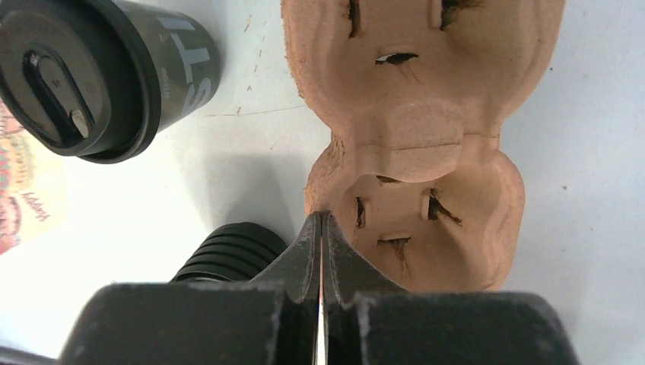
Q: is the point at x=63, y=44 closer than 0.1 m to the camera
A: No
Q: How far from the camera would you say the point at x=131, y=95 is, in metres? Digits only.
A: 0.152
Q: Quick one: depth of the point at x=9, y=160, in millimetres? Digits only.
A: 281
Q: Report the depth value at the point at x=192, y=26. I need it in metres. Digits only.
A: 0.206
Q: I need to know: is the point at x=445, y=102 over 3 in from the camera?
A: Yes
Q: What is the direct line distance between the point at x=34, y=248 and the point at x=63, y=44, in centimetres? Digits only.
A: 39.9
